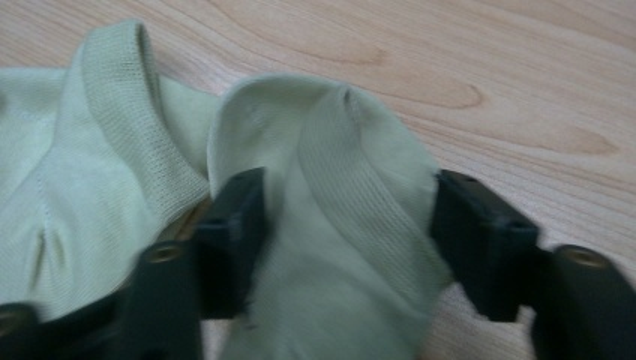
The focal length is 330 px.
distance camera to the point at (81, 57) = 10.2 cm
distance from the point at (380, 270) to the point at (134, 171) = 7.6 cm
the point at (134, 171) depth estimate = 9.5 cm
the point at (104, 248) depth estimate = 9.0 cm
